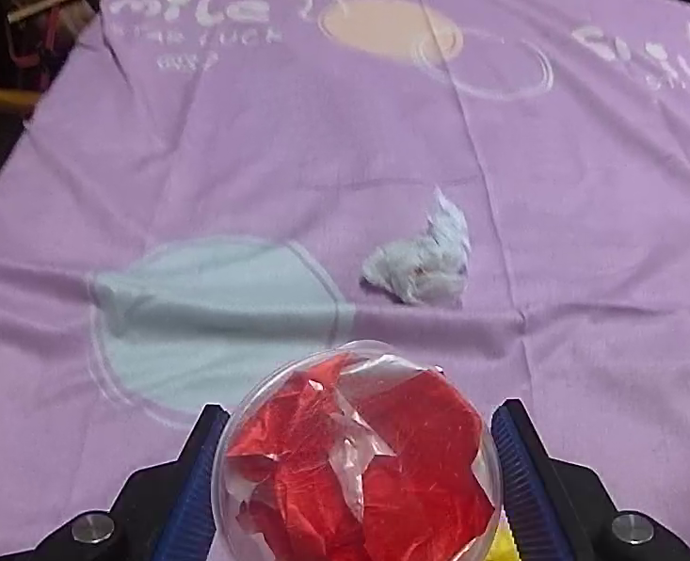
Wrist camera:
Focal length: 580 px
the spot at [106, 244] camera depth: 363 mm
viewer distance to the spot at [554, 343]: 335 mm
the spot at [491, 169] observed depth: 439 mm
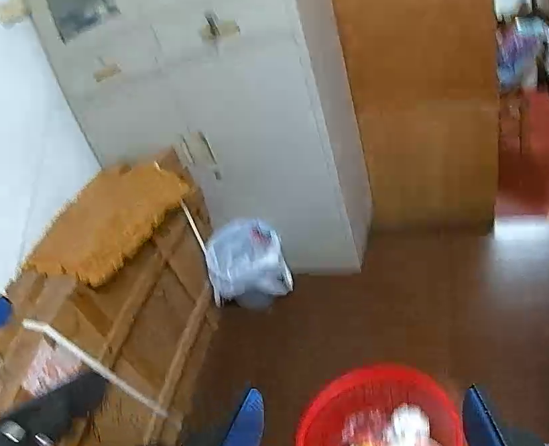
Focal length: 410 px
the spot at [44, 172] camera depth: 1205 mm
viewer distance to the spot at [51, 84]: 1202 mm
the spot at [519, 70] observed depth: 1871 mm
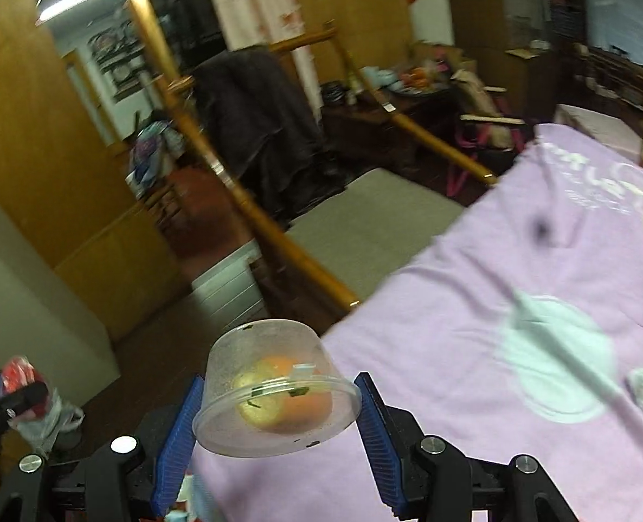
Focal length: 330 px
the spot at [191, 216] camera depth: 2353 mm
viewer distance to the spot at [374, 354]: 309 mm
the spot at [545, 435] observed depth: 222 mm
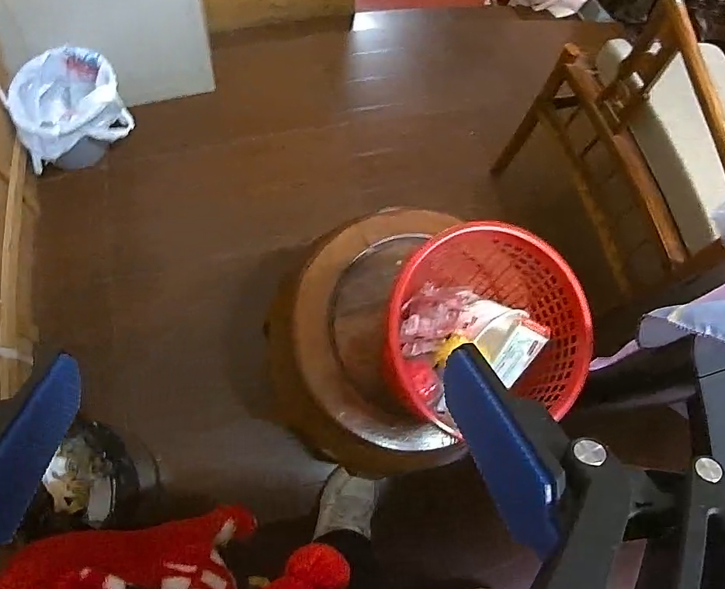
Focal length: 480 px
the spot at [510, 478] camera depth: 85 mm
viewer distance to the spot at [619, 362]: 510 mm
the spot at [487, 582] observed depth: 866 mm
